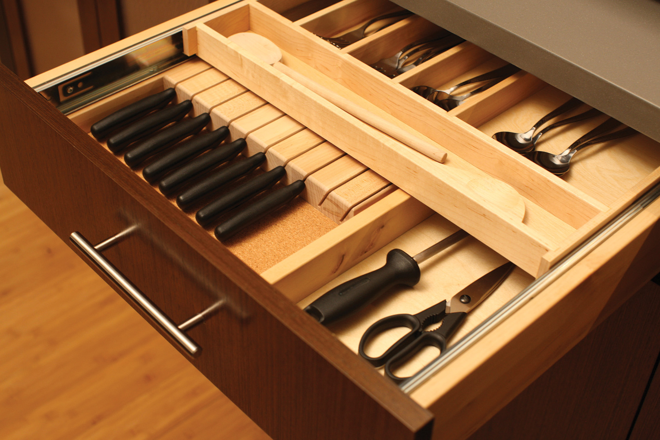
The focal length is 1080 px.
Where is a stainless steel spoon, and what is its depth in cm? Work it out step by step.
Location: (577, 146)
Opposite edges: (537, 164), (629, 127)
Apparent size = √((629 - 537)² + (164 - 127)²) = 99 px
True size ≈ 12.1 cm
Distance from the camera = focal length · true size / apparent size = 1080 · 12.1 / 99 = 132.0 cm
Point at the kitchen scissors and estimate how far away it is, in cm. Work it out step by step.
Location: (429, 319)
Opposite edges: (370, 361), (515, 266)
Apparent size = √((515 - 370)² + (361 - 266)²) = 173 px
True size ≈ 18.5 cm
Distance from the camera = focal length · true size / apparent size = 1080 · 18.5 / 173 = 115.5 cm
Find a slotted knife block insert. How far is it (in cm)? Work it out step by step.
Location: (283, 150)
Opposite edges: (162, 76), (344, 221)
Apparent size = √((344 - 162)² + (221 - 76)²) = 233 px
True size ≈ 27.8 cm
Distance from the camera = focal length · true size / apparent size = 1080 · 27.8 / 233 = 128.9 cm
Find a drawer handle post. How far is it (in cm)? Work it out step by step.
Location: (137, 292)
Opposite edges: (73, 233), (201, 349)
Apparent size = √((201 - 73)² + (349 - 233)²) = 173 px
True size ≈ 18.3 cm
Distance from the camera = focal length · true size / apparent size = 1080 · 18.3 / 173 = 114.2 cm
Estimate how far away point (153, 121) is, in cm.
133.0
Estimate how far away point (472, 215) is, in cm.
117.4
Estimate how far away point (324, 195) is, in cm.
125.6
